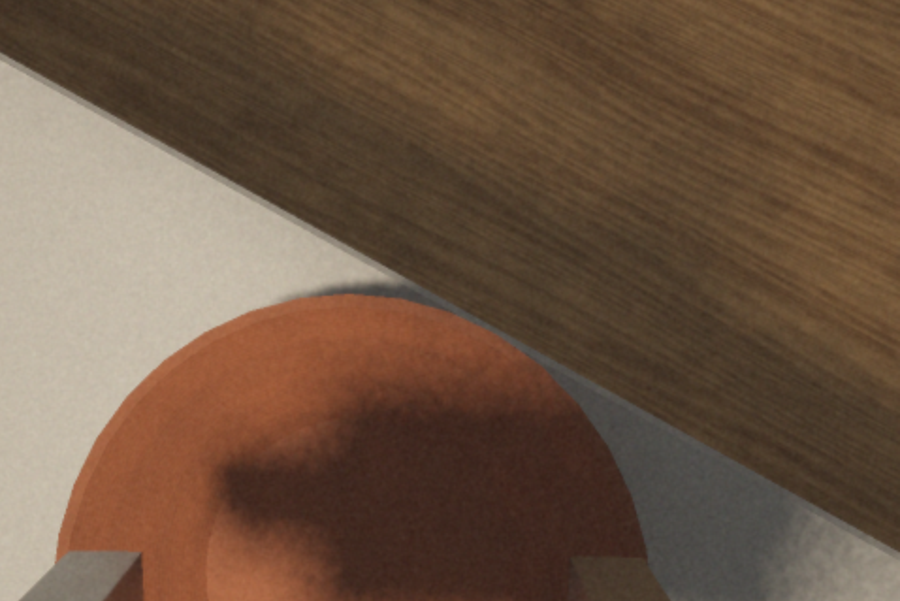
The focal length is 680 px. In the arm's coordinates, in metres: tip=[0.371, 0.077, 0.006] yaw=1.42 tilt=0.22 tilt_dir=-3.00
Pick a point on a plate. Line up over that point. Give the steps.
Plate: pixel (351, 496)
Spot straight below the gripper: (383, 524)
Error right in the image ≈ -0.009 m
Error up in the image ≈ 0.007 m
Image right, in the arm's axes = (cos(yaw), sin(yaw)) = (cos(1.42), sin(1.42)) = (0.150, 0.989)
Image up, in the arm's axes = (-sin(yaw), cos(yaw)) = (-0.989, 0.150)
Move = error right × image right + error up × image up = -0.009 × (0.150, 0.989) + 0.007 × (-0.989, 0.150) = (-0.008, -0.008) m
New position = tip + move = (0.371, 0.077) + (-0.008, -0.008) = (0.363, 0.069) m
Distance to move = √((-0.008)² + (-0.008)²) = 0.011 m
Lined up to begin with (within 0.02 m)? 0.011 < 0.02, so yes
